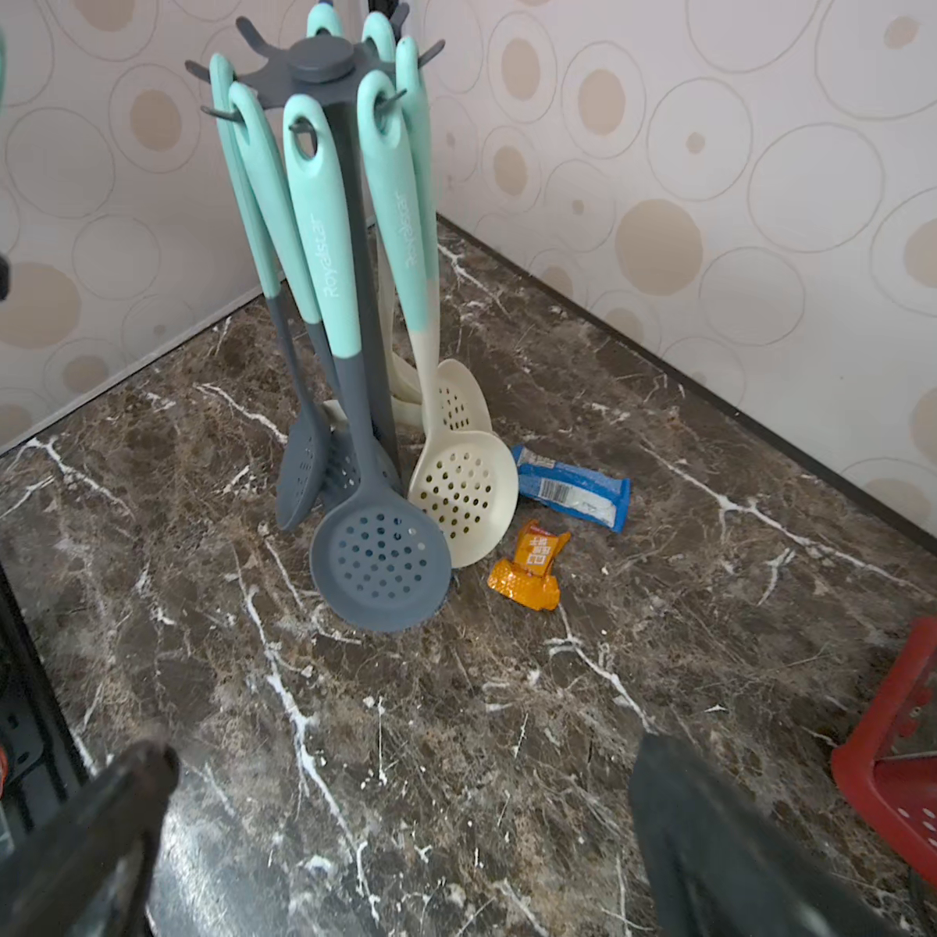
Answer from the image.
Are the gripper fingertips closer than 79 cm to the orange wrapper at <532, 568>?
yes
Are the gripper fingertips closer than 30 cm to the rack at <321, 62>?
yes
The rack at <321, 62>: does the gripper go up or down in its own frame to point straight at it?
up
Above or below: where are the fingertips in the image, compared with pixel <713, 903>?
above
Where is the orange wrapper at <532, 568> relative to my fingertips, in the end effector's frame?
11.7 cm right; 21.6 cm down; 34.4 cm forward
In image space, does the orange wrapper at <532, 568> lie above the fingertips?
yes
